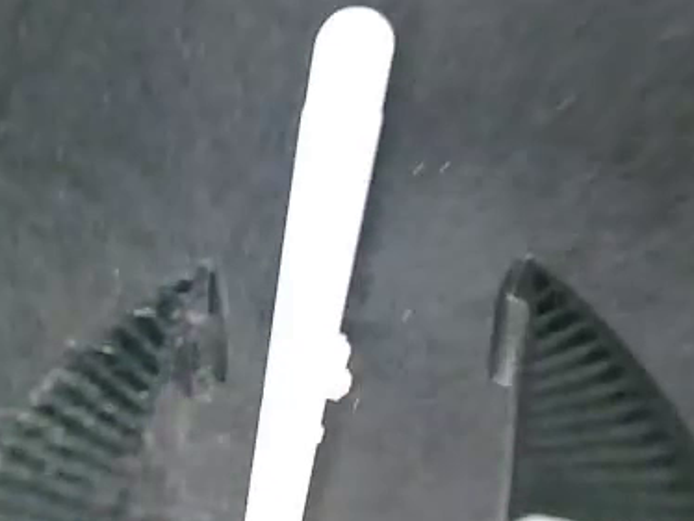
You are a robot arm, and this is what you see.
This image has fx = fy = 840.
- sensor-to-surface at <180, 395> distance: 4.6 inches.
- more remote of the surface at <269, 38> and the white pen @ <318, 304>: The white pen @ <318, 304>.
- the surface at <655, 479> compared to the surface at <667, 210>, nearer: The surface at <655, 479>.
